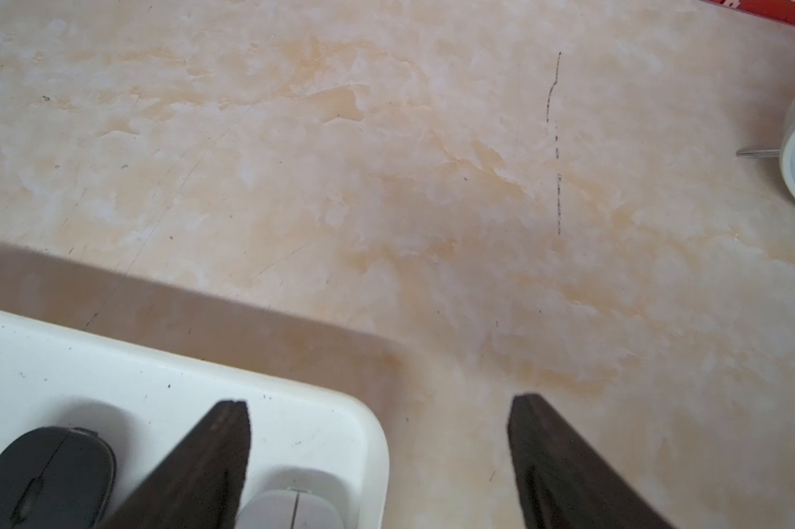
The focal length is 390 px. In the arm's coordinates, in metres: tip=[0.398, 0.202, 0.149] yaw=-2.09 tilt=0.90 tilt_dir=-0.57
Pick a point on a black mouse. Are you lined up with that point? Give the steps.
Black mouse: pixel (36, 505)
Where the gripper would land if lowered straight down: (356, 415)
Offset right in the image ≈ -0.138 m
Offset up in the image ≈ -0.034 m
Image right, in the arm's axes = (cos(yaw), sin(yaw)) = (cos(-2.09), sin(-2.09)) = (-0.496, -0.868)
Image up, in the arm's axes = (-sin(yaw), cos(yaw)) = (0.868, -0.496)
Move = offset right · image right + offset up · image up = -0.138 · (-0.496, -0.868) + (-0.034) · (0.868, -0.496) = (0.039, 0.137) m
Goal = tip + move = (0.398, 0.202) + (0.039, 0.137) = (0.437, 0.339) m
Distance to move = √(0.039² + 0.137²) = 0.142 m
Lined up (within 0.02 m)? 0.142 ≥ 0.02, so no
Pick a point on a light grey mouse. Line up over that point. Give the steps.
Light grey mouse: pixel (287, 522)
Where the gripper would land if lowered straight down: (356, 415)
Offset right in the image ≈ -0.031 m
Offset up in the image ≈ -0.042 m
Image right, in the arm's axes = (cos(yaw), sin(yaw)) = (cos(-2.09), sin(-2.09)) = (-0.496, -0.868)
Image up, in the arm's axes = (-sin(yaw), cos(yaw)) = (0.868, -0.496)
Move = offset right · image right + offset up · image up = -0.031 · (-0.496, -0.868) + (-0.042) · (0.868, -0.496) = (-0.021, 0.048) m
Goal = tip + move = (0.398, 0.202) + (-0.021, 0.048) = (0.377, 0.250) m
Distance to move = √((-0.021)² + 0.048²) = 0.052 m
Lined up already (within 0.02 m)? 0.052 ≥ 0.02, so no
